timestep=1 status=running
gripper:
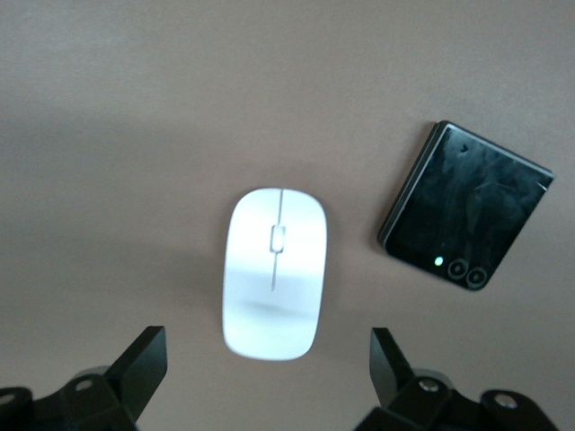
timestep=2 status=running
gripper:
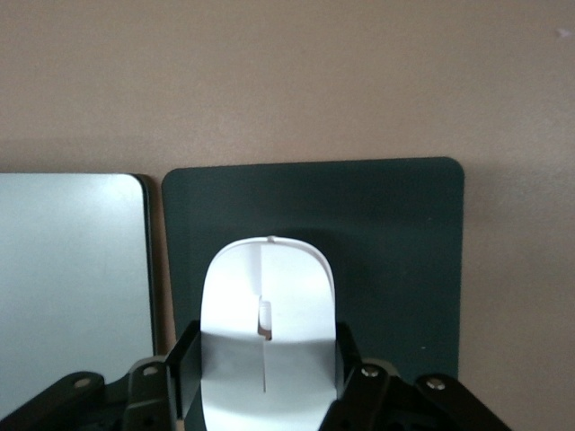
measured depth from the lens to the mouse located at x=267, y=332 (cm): 13.6
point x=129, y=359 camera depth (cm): 19.7
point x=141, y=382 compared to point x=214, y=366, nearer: point x=141, y=382
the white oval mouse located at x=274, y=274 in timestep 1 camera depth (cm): 20.0
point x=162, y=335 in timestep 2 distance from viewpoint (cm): 20.4
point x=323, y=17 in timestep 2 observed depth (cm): 17.6
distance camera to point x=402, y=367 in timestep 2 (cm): 19.9
